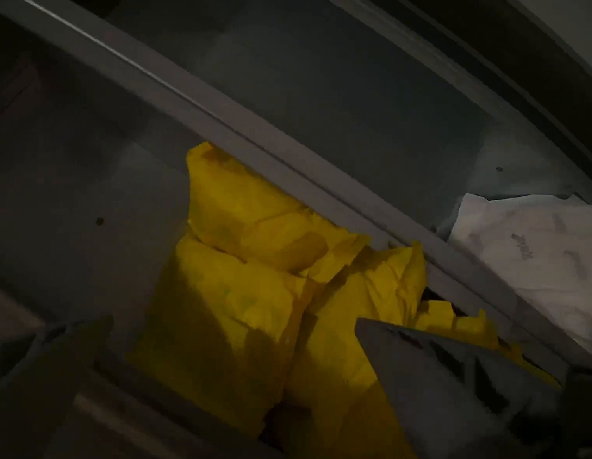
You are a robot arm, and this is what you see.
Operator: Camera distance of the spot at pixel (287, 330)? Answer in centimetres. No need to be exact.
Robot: About 15 centimetres
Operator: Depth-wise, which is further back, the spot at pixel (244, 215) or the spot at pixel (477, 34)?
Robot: The spot at pixel (477, 34)
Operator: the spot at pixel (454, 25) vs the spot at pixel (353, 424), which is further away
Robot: The spot at pixel (454, 25)
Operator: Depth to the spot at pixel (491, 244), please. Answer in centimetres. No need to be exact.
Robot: About 25 centimetres
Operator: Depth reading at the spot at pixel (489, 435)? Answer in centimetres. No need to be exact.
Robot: About 7 centimetres
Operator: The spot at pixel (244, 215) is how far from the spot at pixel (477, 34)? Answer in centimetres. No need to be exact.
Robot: About 19 centimetres
